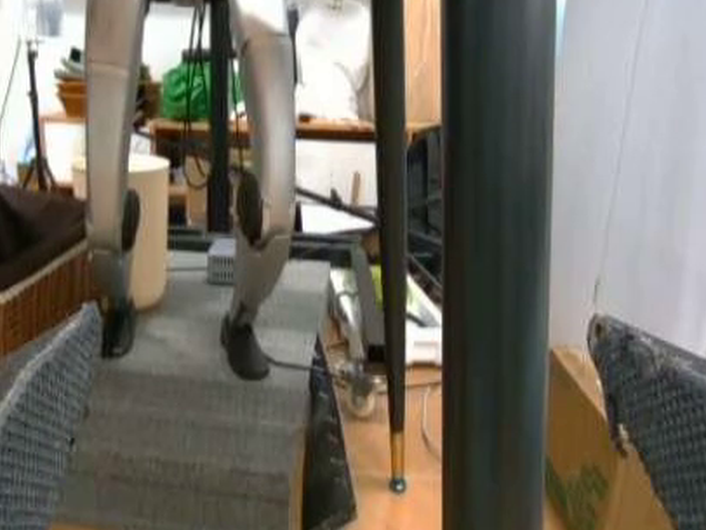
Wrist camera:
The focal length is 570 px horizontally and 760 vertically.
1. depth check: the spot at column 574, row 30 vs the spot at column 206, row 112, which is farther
the spot at column 206, row 112
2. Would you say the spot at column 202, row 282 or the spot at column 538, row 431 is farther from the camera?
the spot at column 202, row 282
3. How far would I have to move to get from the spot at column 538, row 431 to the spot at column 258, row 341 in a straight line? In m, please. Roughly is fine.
1.0 metres
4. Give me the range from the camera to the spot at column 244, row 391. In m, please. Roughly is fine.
1.1 metres
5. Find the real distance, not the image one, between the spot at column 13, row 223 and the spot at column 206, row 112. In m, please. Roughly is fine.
1.1 metres
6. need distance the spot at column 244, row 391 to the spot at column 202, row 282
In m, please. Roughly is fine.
0.6 metres
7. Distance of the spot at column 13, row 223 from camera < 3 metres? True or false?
true
